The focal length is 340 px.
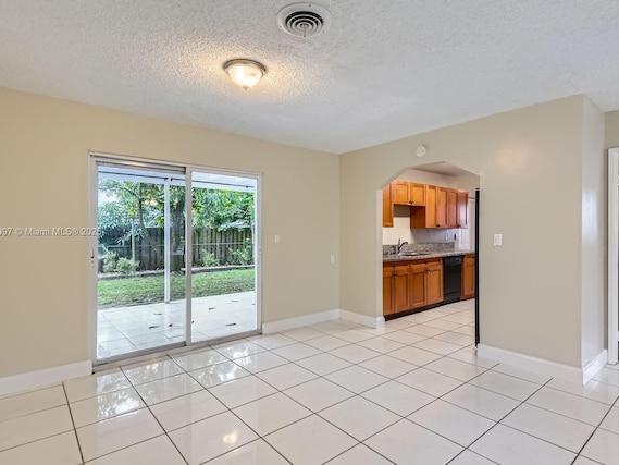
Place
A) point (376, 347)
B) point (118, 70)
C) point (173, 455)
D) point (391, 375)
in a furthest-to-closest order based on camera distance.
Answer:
point (376, 347) → point (391, 375) → point (118, 70) → point (173, 455)

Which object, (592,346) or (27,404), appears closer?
(27,404)

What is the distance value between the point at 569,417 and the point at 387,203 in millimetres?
3861

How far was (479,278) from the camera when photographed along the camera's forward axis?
374 cm

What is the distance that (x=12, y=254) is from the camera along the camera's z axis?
9.81 ft

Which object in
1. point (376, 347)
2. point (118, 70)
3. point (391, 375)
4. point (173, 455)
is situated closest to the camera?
point (173, 455)

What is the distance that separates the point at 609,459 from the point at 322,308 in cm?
359

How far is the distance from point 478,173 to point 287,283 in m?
2.79

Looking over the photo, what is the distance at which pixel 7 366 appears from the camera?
2.94 m

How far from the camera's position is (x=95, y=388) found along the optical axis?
9.88 ft

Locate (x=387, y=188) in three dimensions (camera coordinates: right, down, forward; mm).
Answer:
(1331, -737, 5806)

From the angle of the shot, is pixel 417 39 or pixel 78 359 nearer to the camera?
pixel 417 39

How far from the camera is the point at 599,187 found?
11.2ft

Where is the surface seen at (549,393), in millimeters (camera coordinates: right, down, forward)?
(2013, 1349, 2849)

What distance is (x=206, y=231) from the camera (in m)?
4.44

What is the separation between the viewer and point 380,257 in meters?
4.93

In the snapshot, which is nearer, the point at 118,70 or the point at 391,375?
the point at 118,70

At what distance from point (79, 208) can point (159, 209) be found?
843 millimetres

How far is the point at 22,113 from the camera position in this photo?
3024mm

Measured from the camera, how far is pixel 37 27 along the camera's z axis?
2076mm

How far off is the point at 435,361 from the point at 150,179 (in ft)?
12.2

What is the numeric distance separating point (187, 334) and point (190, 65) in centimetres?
291

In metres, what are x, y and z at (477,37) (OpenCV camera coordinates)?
(1.06, -1.23, 2.15)
